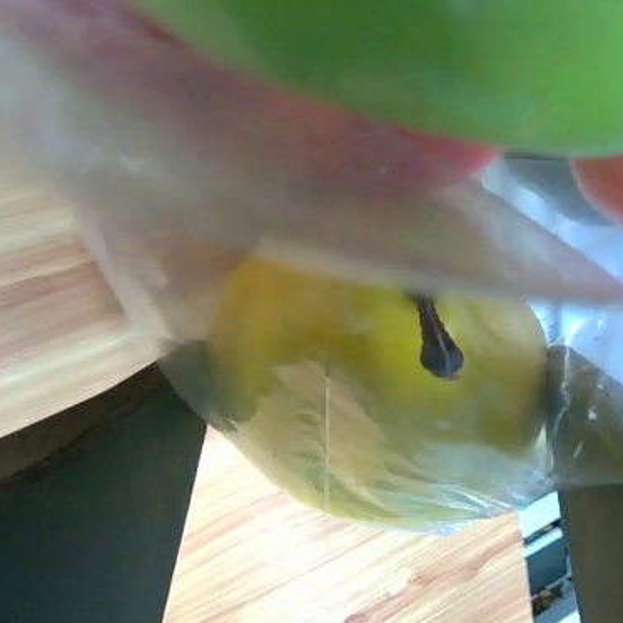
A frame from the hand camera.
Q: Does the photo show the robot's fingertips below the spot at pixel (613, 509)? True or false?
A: False.
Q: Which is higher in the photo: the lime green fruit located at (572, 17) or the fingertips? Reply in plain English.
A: In the photo, the lime green fruit located at (572, 17) appears higher than the fingertips.
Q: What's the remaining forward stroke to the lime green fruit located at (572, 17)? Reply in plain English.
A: Close to 6.7 centimeters.
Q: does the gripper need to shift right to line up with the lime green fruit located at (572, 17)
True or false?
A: true
